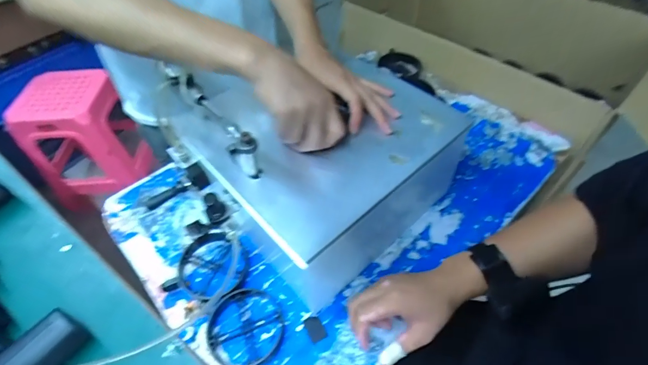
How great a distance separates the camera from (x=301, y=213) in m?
0.375

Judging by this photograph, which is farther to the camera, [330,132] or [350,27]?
[350,27]

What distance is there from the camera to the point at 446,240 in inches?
21.01

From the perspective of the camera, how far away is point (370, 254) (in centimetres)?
51.7

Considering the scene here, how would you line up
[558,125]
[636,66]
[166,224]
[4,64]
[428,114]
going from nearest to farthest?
[428,114] → [166,224] → [558,125] → [636,66] → [4,64]

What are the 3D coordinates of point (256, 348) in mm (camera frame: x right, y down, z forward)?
(-87, 214, 449)

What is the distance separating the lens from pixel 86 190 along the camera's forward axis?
1.479 metres

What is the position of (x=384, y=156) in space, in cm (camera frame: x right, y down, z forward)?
(7.6, -3.3, 43.5)

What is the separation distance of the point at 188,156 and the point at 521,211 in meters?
0.524

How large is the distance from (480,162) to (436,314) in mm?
323

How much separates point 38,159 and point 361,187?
146.3 centimetres

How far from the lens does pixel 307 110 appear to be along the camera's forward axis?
15.34 inches

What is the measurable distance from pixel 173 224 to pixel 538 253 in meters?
0.538

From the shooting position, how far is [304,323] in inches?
18.35

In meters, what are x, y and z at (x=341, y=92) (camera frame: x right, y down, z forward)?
(0.023, -0.118, 0.454)

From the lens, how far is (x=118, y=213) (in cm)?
59.7

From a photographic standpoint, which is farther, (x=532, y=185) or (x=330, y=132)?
(x=532, y=185)

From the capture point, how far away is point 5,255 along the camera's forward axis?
0.540 metres

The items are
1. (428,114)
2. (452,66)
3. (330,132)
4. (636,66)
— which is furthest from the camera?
(636,66)

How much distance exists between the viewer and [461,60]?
0.822m

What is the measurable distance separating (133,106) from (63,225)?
0.237 m

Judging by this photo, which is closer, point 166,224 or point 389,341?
point 389,341

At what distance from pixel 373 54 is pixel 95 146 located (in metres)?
1.111
